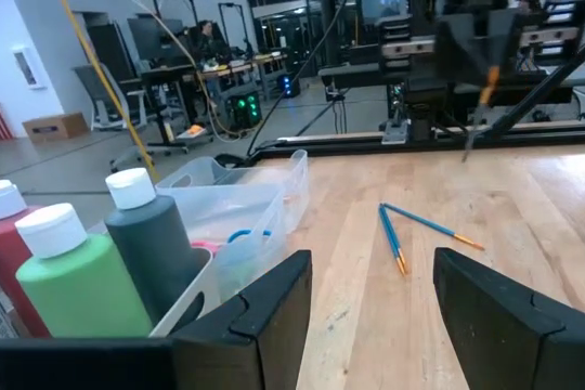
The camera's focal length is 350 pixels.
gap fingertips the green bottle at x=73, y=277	18.0 centimetres
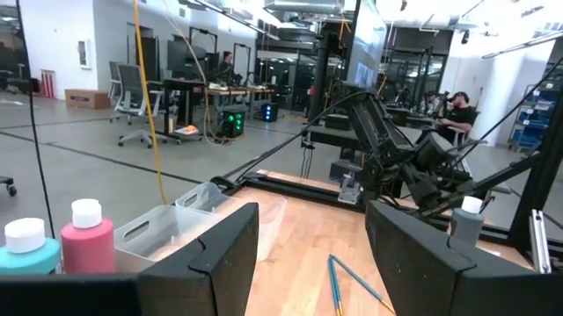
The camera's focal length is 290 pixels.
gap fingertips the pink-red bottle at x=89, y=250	31.2 centimetres
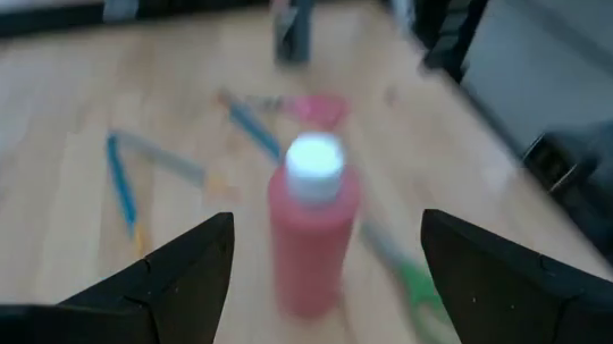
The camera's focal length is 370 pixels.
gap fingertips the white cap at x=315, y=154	7.0 centimetres
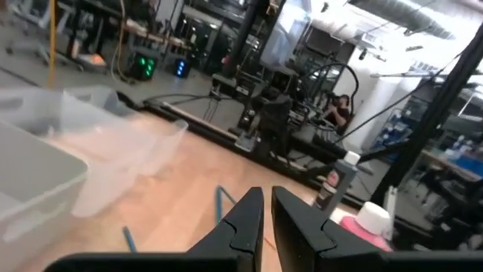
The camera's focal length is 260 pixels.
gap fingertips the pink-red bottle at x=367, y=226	20.3 centimetres
